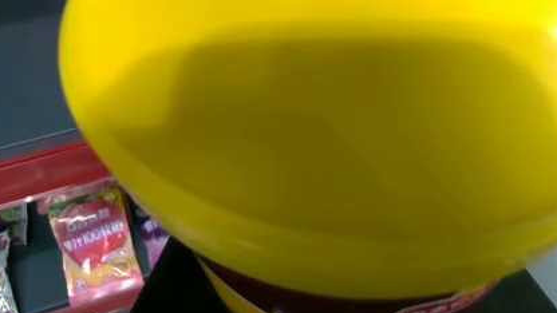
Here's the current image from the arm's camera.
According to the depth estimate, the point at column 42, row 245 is seventy centimetres from the camera.
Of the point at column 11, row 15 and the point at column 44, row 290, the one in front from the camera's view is the point at column 11, row 15.
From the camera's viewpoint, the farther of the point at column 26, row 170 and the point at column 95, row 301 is the point at column 95, row 301.
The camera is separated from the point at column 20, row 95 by thirty-five centimetres.
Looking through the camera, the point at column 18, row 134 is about thirty-three centimetres away.
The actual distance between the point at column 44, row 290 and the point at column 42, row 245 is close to seven centimetres.
